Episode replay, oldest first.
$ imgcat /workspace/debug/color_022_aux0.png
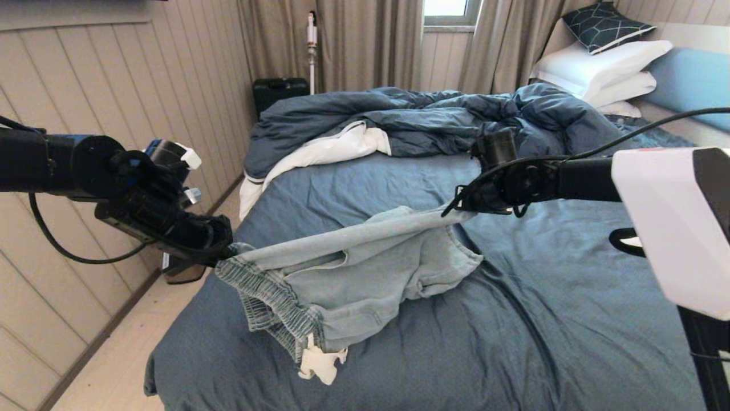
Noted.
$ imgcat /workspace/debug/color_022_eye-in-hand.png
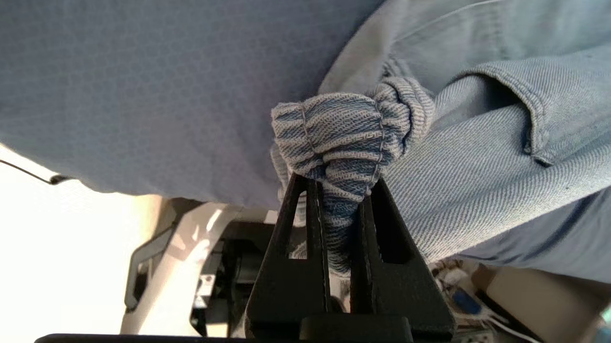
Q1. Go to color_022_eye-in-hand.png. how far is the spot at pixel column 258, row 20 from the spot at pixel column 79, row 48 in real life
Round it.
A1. approx. 11 cm

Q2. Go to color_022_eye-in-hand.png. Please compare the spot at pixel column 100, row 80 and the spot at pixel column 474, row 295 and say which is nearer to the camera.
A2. the spot at pixel column 100, row 80

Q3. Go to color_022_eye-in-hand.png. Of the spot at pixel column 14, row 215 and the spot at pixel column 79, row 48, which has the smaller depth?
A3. the spot at pixel column 79, row 48

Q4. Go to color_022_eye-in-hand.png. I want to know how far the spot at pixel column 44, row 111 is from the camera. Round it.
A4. approx. 20 cm

